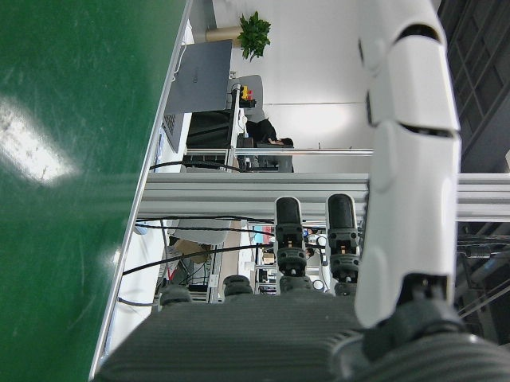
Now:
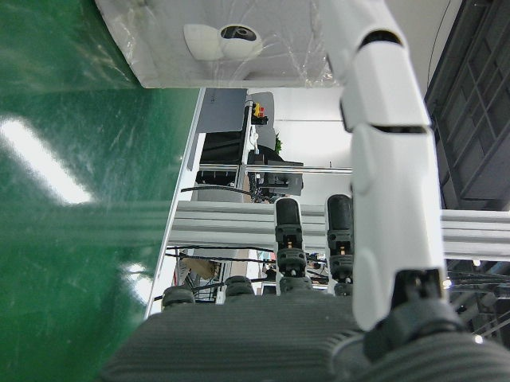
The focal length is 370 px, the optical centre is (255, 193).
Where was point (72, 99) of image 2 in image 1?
[19, 50]
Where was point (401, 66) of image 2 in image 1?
moved
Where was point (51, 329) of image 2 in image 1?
[6, 276]
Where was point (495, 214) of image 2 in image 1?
[467, 177]
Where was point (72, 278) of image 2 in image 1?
[28, 230]
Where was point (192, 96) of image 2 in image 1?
[162, 65]
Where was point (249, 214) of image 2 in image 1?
[226, 185]
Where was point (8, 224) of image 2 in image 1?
out of view
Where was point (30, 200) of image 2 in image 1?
out of view
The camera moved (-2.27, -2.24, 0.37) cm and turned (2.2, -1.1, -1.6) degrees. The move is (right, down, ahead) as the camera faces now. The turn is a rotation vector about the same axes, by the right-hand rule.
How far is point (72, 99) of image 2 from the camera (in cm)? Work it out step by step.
Match in image 1: (19, 50)
Lens distortion: small
Without the rotation = (19, 50) rotated by (-2.2, 1.1, 1.6) degrees = (36, 61)
Shift in y = 61 − 99 = -38 px
Pixels from centre = 61 − 193 = -132 px
Depth = (focal length × move down − pixels from centre × move ahead) ÷ shift = (370 × (-2.24) − (-132) × 0.37) ÷ (-38) = (-828.8 − (-48.84)) ÷ (-38) = -779.96 ÷ (-38) = 20.5 cm
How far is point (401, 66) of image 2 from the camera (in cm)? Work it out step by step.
Match in image 1: it moved, so can't triangulate
Estimated depth ≈ 9.2 cm
